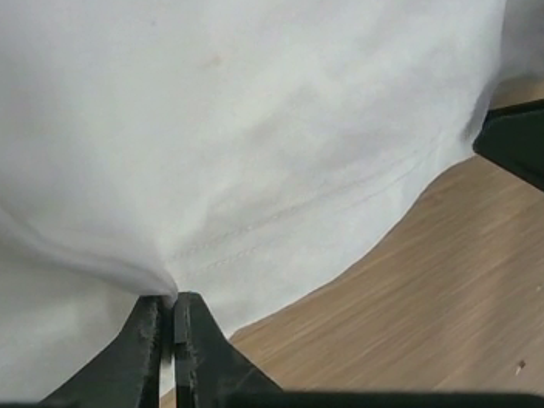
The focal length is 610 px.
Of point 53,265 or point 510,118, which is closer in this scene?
point 53,265

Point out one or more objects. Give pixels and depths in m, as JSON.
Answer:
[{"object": "white cloth", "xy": [153, 275], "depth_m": 0.145}]

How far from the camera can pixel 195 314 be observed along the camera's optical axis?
0.395 feet

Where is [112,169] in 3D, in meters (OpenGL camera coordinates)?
(-0.036, 0.008, -0.134)

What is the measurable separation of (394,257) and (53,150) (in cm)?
19.6

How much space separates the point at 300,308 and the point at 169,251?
0.103 meters

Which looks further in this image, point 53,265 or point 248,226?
point 248,226

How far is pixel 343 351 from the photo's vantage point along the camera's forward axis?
0.286 metres

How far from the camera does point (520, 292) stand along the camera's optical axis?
44.3cm

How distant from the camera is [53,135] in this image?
0.122 meters

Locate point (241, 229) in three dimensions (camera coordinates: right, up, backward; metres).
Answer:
(-0.009, -0.007, -0.167)

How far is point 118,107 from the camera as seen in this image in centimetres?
13.1

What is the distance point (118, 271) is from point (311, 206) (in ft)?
0.210

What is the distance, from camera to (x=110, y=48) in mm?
125

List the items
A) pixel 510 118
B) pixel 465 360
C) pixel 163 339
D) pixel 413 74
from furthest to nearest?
pixel 465 360 > pixel 510 118 > pixel 413 74 > pixel 163 339

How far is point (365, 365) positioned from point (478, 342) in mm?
144

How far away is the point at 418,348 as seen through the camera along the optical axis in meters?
0.349

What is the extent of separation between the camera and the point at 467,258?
1.149 feet
